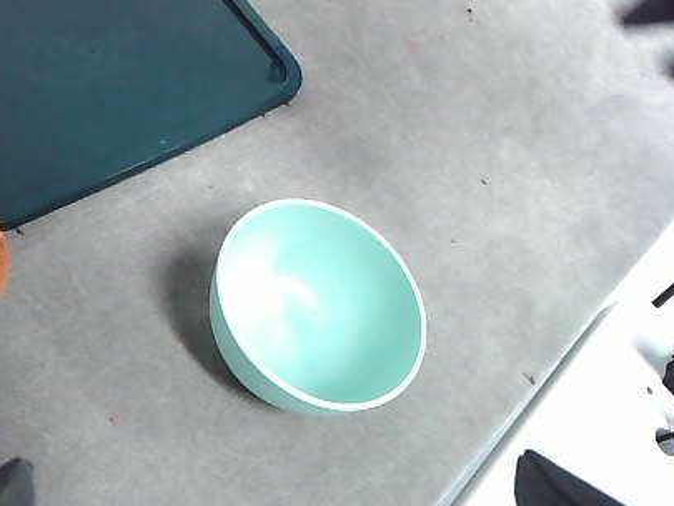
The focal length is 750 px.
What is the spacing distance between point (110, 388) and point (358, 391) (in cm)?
12.8

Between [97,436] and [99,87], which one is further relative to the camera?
[99,87]

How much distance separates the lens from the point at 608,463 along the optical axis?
1.643ft

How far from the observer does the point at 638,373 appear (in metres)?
0.562

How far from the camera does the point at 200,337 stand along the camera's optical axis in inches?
15.88

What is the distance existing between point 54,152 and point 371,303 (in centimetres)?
19.8

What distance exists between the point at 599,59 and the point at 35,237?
601mm

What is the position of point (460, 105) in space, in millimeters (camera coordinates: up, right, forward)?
(119, 99, 629)

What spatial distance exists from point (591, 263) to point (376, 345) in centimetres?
25.6

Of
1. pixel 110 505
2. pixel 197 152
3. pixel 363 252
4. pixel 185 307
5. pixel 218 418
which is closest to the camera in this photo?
pixel 110 505

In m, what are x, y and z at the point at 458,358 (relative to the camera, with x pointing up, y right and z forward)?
(-0.068, 0.077, 0.487)

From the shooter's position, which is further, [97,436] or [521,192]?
[521,192]

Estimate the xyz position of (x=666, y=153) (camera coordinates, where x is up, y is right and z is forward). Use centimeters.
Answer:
(9.2, 30.8, 74.7)

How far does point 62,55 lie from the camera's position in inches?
17.73

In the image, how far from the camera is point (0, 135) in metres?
0.401

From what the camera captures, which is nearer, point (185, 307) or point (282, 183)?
point (185, 307)

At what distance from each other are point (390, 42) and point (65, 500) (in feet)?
1.451

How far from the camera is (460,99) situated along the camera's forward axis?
0.634 meters

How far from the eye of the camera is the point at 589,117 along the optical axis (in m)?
0.715

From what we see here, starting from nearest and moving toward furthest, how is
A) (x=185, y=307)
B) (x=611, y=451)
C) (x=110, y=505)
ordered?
(x=110, y=505) < (x=185, y=307) < (x=611, y=451)

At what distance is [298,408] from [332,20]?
34.9cm

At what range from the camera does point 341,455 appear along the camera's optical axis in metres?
0.409

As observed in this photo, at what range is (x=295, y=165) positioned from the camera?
505mm
